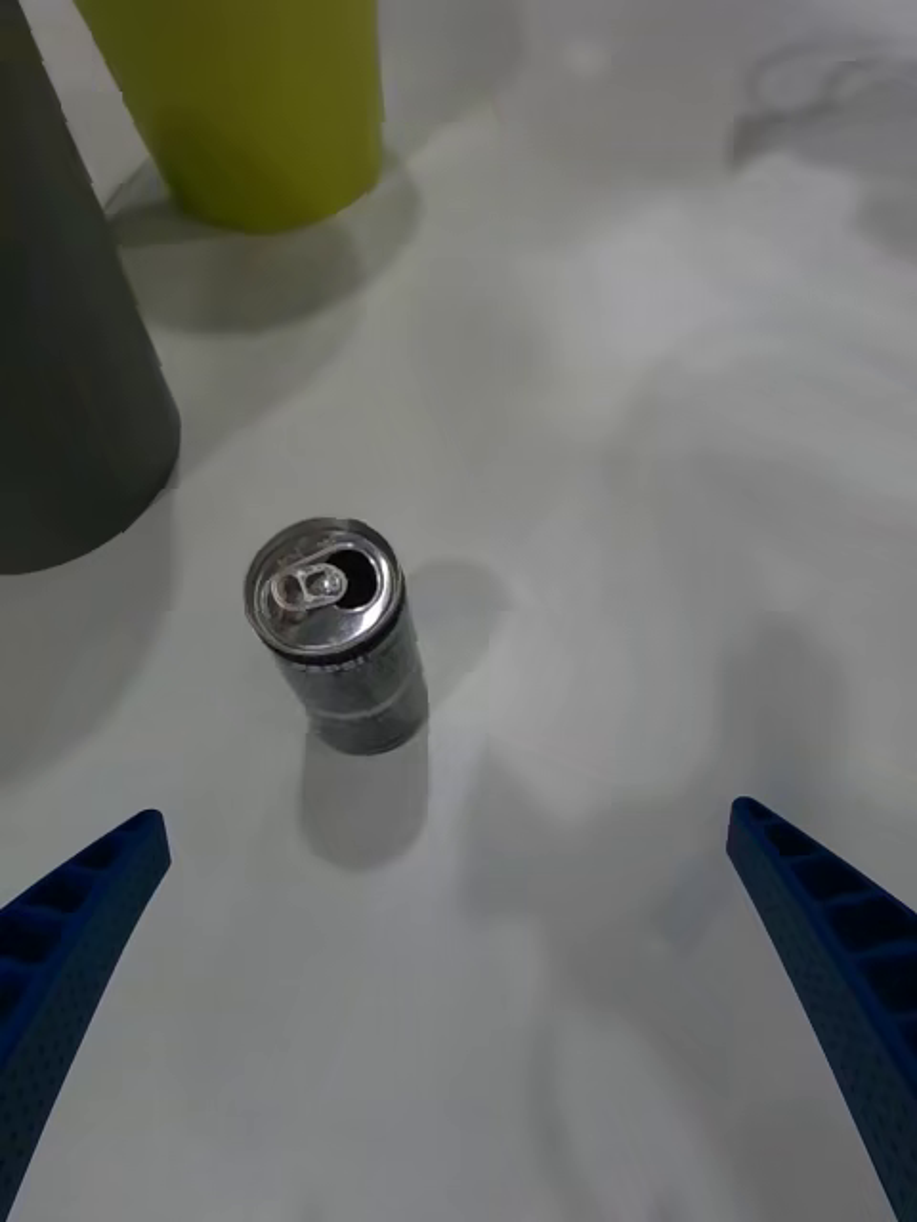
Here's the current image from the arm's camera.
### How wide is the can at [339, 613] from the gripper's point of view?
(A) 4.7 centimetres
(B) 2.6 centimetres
A

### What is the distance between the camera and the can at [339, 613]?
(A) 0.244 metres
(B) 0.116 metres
A

